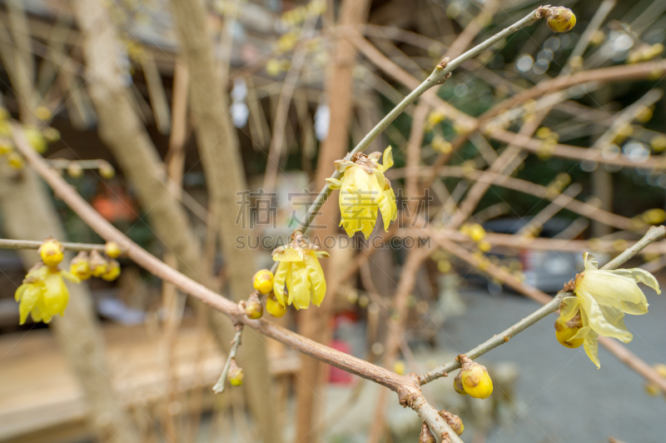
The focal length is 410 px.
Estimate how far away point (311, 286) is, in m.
0.133
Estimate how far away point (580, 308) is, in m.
0.123
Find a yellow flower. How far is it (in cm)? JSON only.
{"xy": [605, 303], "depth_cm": 11.8}
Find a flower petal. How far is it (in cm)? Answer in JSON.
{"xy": [612, 289], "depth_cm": 11.8}
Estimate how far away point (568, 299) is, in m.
0.124
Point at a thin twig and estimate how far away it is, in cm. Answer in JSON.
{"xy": [229, 360], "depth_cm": 13.3}
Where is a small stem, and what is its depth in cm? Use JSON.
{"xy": [410, 98], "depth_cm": 10.7}
